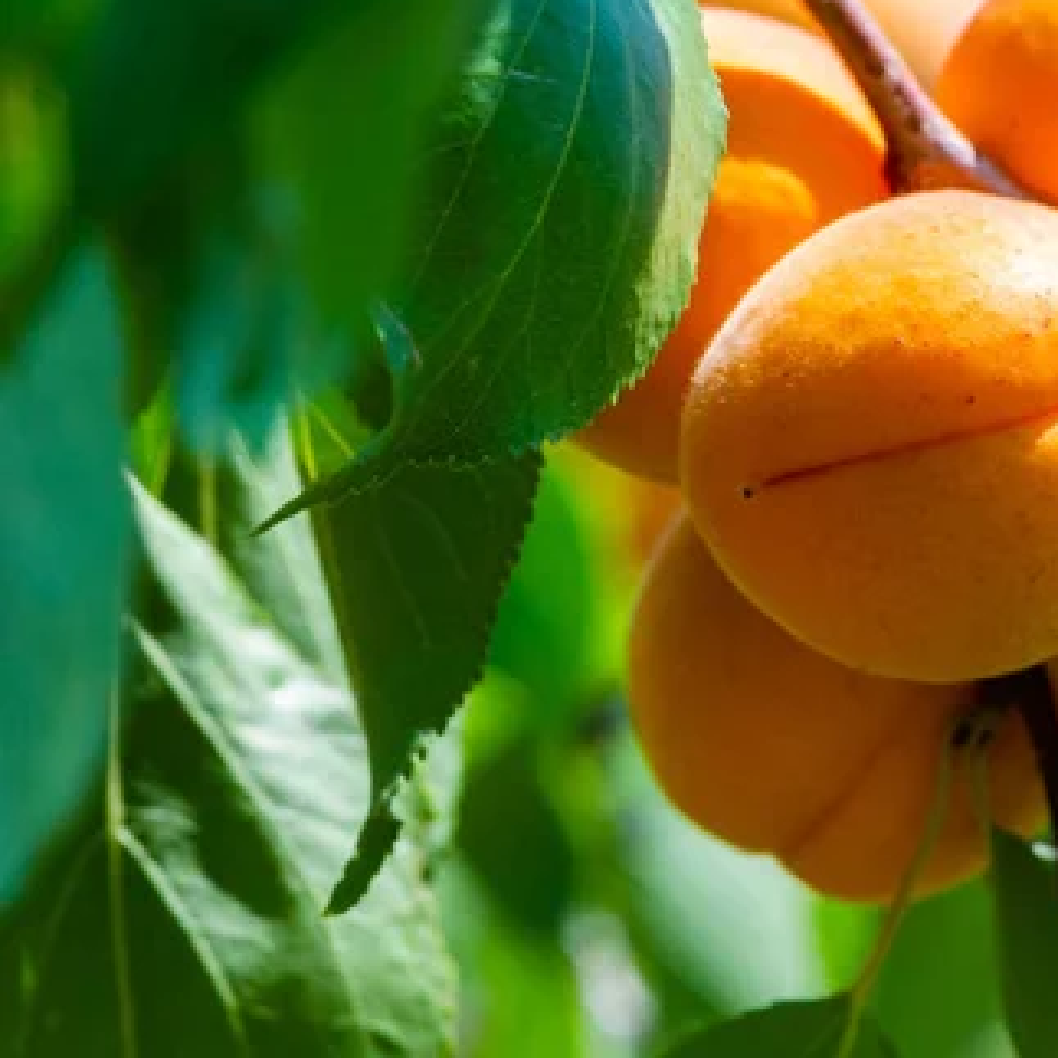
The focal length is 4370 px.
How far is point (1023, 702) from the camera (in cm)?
45.2
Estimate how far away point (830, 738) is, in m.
0.446
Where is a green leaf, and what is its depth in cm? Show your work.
Position in the image: (411, 597)
Opposite edges: (352, 905), (424, 466)
Apparent size = sqrt((424 - 352)^2 + (905 - 466)^2) = 445 px
Real size: about 4.4 cm
Distance from the camera = focal length * real size / apparent size = 4370 * 4.4 / 445 = 43.2 cm
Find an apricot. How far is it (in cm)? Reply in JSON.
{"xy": [944, 434], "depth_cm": 39.9}
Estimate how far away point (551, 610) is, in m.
0.591
